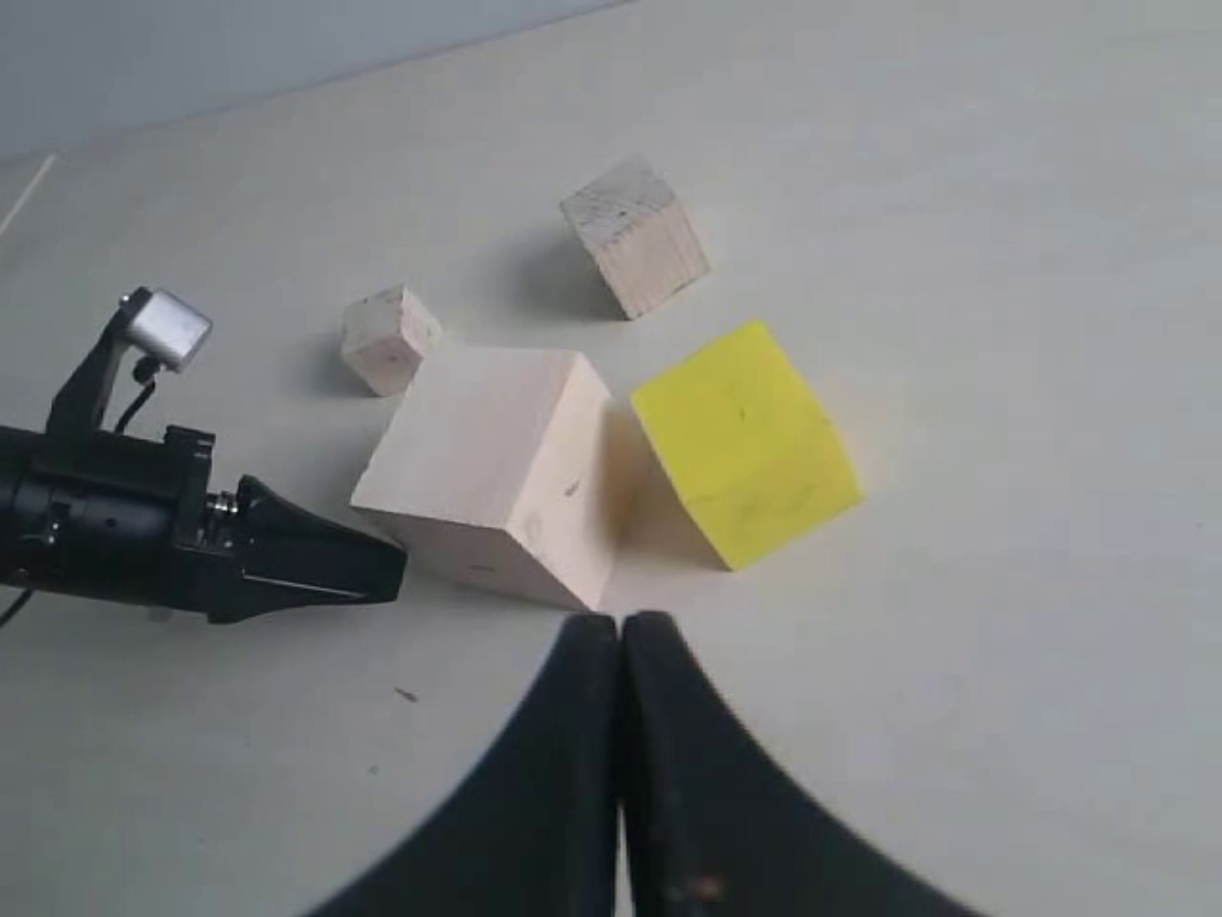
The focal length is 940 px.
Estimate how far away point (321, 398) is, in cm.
55.9
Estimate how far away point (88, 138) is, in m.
0.931
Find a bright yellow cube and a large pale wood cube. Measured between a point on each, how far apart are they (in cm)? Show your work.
Bright yellow cube: at (745, 438), depth ≈ 34.2 cm
Large pale wood cube: at (506, 469), depth ≈ 35.4 cm
Offset in the image plane ≈ 8.9 cm
Depth offset = 35.4 - 34.2 = 1.2 cm
Total distance = √(offset in the image plane² + depth offset²) = √(8.9² + 1.2²) = 9.0 cm
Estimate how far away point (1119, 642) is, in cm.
31.1
